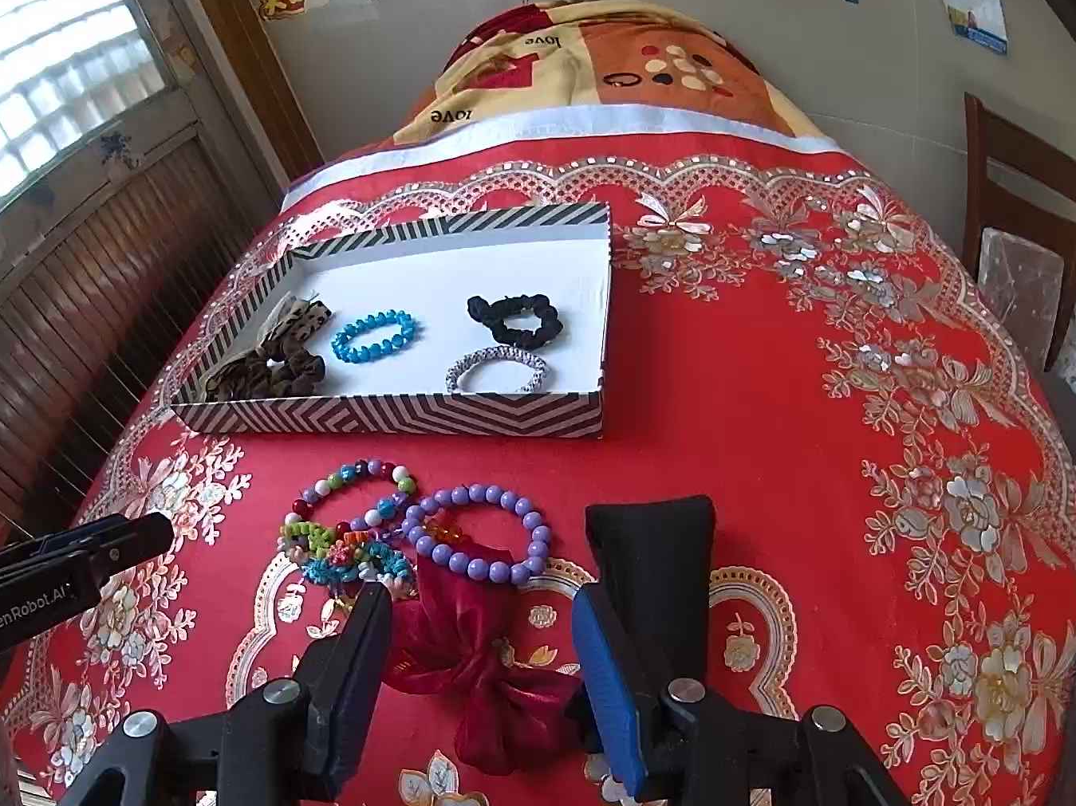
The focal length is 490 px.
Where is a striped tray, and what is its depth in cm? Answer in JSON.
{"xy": [565, 415], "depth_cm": 25.1}
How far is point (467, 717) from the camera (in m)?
0.169
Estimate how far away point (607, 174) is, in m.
0.412
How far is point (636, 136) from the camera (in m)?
0.411
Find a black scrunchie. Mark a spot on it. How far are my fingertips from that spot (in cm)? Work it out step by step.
Where the fingertips would meet: pixel (478, 607), depth ≈ 12.9 cm
Black scrunchie: pixel (490, 315), depth ≈ 32.1 cm
Ahead = object depth - fingertip depth = 32.1 - 12.9 = 19.2 cm
Right of the fingertips ≈ 1.0 cm
Down from the fingertips ≈ -14.3 cm
Total distance = √(ahead² + right² + down²) = √(19.2² + 1.0² + (-14.3)²) = 24.0 cm
